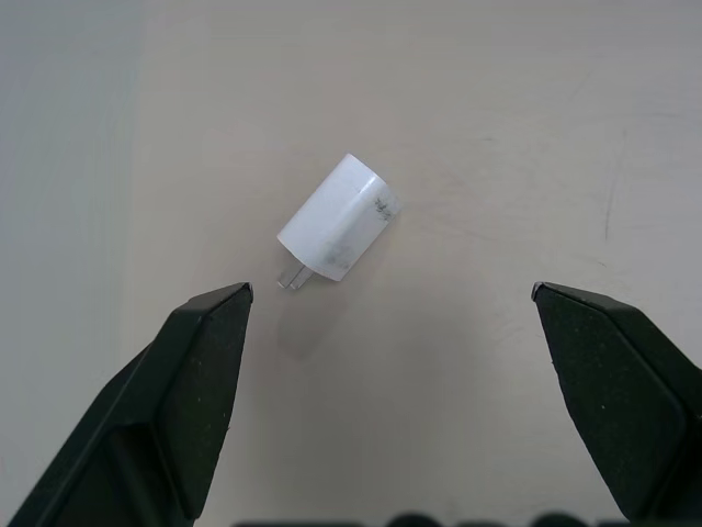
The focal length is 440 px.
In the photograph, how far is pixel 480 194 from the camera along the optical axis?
0.16 metres

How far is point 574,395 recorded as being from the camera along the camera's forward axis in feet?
0.28

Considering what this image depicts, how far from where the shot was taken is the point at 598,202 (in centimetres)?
14.5

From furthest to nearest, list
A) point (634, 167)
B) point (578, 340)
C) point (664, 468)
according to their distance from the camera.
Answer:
point (634, 167) > point (578, 340) > point (664, 468)

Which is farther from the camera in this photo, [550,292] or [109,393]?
[550,292]

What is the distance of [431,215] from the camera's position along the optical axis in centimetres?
15.8

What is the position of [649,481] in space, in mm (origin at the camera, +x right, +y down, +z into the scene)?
(45, 32, 64)

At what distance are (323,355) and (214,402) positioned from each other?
7.9cm

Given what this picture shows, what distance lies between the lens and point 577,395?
8.4 cm

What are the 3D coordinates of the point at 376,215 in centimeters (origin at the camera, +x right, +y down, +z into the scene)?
(0.9, -1.8, 15.4)

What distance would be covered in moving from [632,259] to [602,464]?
3.43 inches

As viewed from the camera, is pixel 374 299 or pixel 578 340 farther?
pixel 374 299

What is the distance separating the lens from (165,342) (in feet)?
0.23

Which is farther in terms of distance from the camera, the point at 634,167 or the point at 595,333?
the point at 634,167

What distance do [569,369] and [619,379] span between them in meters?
0.02

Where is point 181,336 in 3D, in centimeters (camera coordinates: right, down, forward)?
(-2.8, 1.2, 7.0)

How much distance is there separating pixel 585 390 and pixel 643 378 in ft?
0.06

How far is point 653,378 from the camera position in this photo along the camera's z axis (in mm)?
63

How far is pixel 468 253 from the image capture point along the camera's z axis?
0.15 m

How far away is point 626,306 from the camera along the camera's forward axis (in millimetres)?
77

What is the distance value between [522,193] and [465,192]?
20 mm

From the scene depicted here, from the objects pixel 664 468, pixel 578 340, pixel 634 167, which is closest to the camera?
pixel 664 468

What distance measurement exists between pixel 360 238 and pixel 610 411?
9.8 cm
